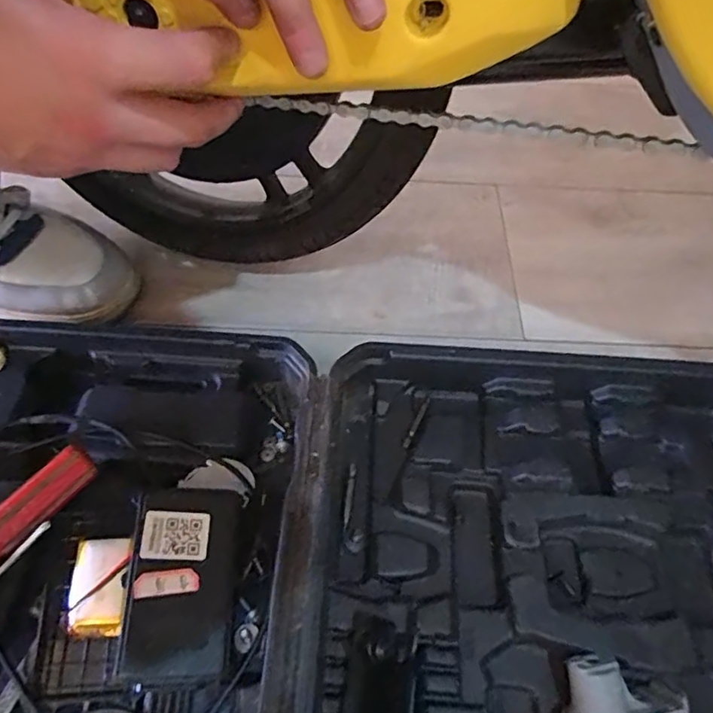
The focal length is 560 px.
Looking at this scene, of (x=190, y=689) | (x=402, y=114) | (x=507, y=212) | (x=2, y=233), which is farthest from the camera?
(x=507, y=212)

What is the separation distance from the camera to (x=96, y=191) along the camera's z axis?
1.586 ft

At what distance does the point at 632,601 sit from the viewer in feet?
1.162

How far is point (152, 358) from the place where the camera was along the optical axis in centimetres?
41.7

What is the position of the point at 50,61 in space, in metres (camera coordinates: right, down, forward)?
(-0.122, -0.117, 0.218)

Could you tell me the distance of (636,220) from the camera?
0.561 metres

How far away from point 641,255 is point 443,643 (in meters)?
0.399

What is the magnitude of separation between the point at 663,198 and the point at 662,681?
454 millimetres

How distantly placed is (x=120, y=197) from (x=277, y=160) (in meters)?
0.148

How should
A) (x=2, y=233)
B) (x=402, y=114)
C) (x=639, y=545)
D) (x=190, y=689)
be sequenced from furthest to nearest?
(x=2, y=233) > (x=639, y=545) > (x=402, y=114) > (x=190, y=689)

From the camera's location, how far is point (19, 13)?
0.210m

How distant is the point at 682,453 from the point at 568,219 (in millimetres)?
262

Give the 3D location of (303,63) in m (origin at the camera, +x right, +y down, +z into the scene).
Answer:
(-0.025, -0.135, 0.254)

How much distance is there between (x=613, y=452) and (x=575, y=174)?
0.330 meters

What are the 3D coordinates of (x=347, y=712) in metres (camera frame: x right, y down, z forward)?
(-0.005, 0.185, 0.302)

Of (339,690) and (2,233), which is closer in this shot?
(339,690)

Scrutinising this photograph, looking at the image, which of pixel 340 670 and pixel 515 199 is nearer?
pixel 340 670

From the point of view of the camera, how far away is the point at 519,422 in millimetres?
405

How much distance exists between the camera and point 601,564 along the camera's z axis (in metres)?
0.366

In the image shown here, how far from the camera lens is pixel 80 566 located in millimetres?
329

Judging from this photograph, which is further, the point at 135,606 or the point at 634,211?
the point at 634,211

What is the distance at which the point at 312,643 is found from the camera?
0.306 m

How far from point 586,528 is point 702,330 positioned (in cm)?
22.8
